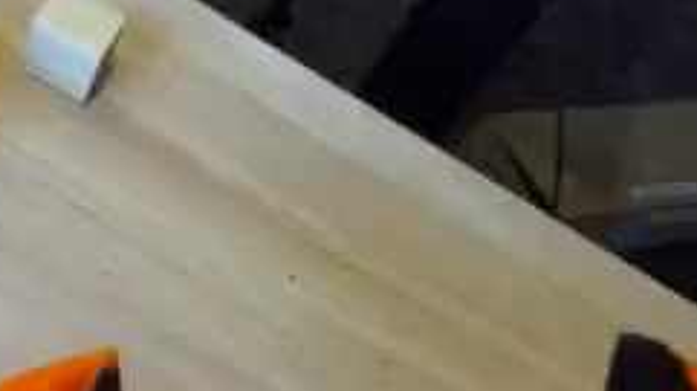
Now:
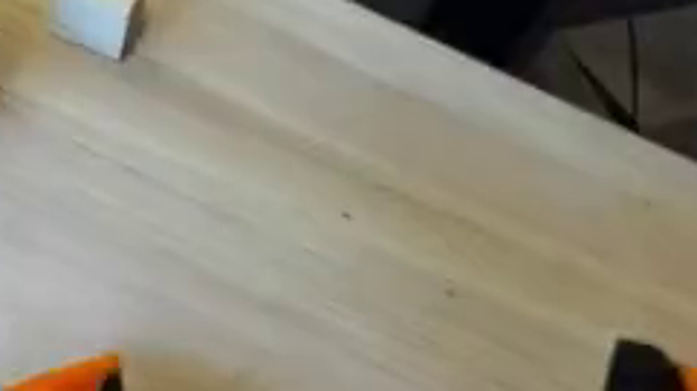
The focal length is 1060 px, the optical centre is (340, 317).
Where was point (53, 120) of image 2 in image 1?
[14, 154]
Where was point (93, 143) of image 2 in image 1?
[51, 181]
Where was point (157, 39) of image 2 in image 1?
[123, 86]
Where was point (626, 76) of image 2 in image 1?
[550, 167]
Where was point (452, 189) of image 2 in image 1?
[394, 262]
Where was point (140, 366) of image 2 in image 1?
out of view
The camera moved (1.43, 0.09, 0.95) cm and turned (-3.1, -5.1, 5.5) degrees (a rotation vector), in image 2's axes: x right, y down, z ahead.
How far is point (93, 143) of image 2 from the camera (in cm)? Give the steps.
In image 1: (51, 181)
Lens distortion: small
Corrected for the turn = (51, 181) rotated by (3.1, 5.1, -5.5) degrees = (134, 149)
Disparity in x = 134 − 93 = 41 px
Pixels from centre = 134 − 340 = -206 px
Depth = (focal length × move right − pixels from centre × move ahead) ÷ disparity = (1060 × 1.43 − (-206) × 0.95) ÷ 41 = (1515.8 − (-195.7)) ÷ 41 = 1711.5 ÷ 41 = 41.7 cm
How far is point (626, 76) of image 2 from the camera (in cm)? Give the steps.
In image 1: (550, 167)
Lens distortion: small
Corrected for the turn = (550, 167) rotated by (3.1, 5.1, -5.5) degrees = (634, 79)
Disparity in x = 634 − 626 = 8 px, too small to triangulate
Depth ≈ 173.8 cm
